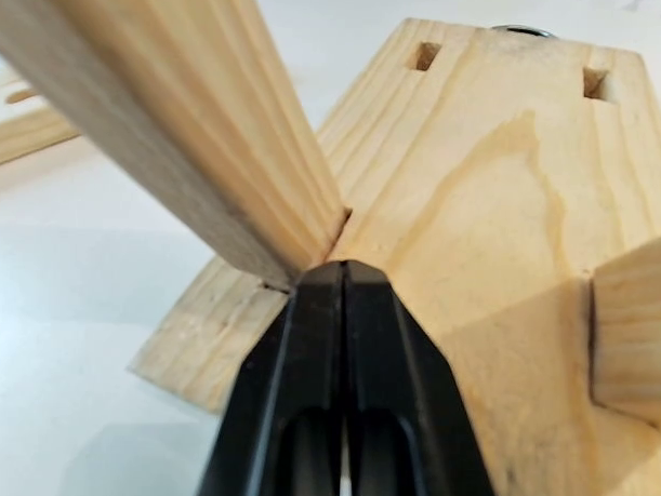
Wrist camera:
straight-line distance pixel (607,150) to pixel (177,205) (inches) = 5.8
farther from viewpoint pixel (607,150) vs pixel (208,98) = pixel (607,150)
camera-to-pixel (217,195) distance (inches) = 2.6
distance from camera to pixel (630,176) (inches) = 4.5
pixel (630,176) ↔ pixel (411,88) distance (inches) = 3.6
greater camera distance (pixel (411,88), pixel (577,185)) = pixel (411,88)
